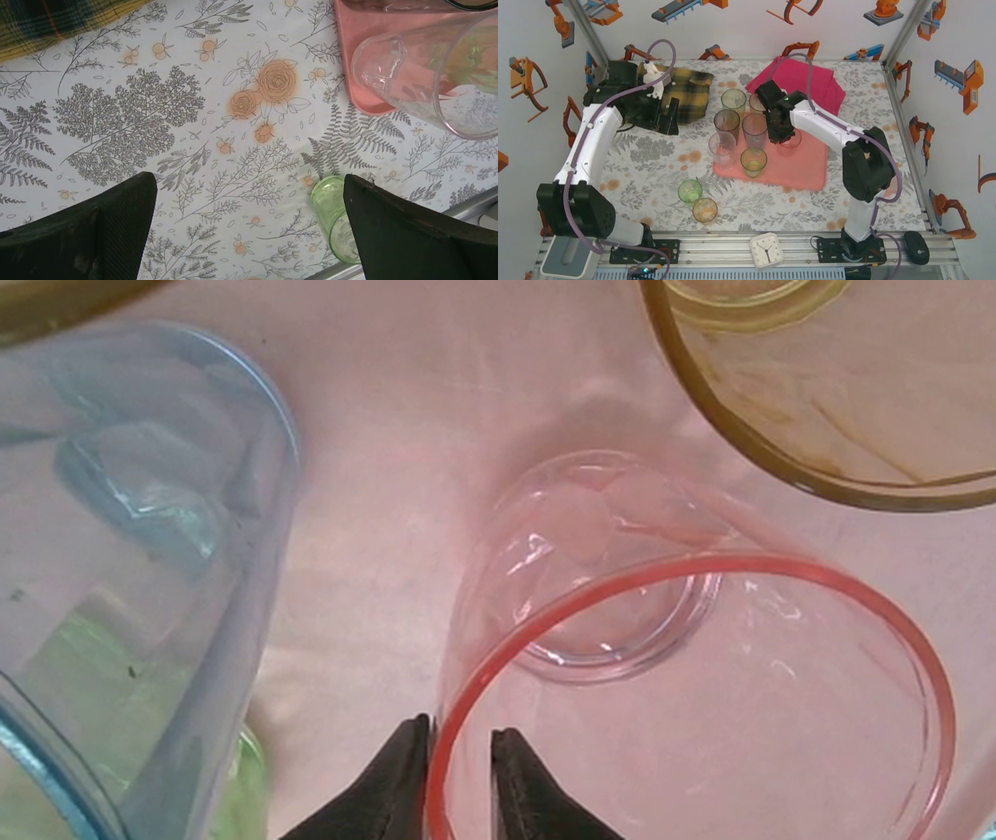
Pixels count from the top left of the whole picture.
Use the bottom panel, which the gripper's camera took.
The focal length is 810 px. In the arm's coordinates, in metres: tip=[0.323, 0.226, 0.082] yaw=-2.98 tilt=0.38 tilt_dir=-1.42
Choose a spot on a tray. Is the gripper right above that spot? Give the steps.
Tray: at (403, 356)
Spot straight below the gripper: (464, 589)
Offset right in the image: about -0.013 m
Offset up in the image: about 0.059 m
Image right, in the arm's axes = (cos(yaw), sin(yaw)) = (cos(-2.98), sin(-2.98)) = (-0.987, -0.161)
Image up, in the arm's axes = (-sin(yaw), cos(yaw)) = (0.161, -0.987)
Move = offset right * image right + offset up * image up = -0.013 * (-0.987, -0.161) + 0.059 * (0.161, -0.987) = (0.022, -0.056) m
Goal = tip + move = (0.323, 0.226) + (0.022, -0.056) = (0.345, 0.170) m
Length of the move = sqrt(0.022^2 + (-0.056)^2) = 0.060 m
Lined up (within 0.02 m)? 0.060 >= 0.02, so no
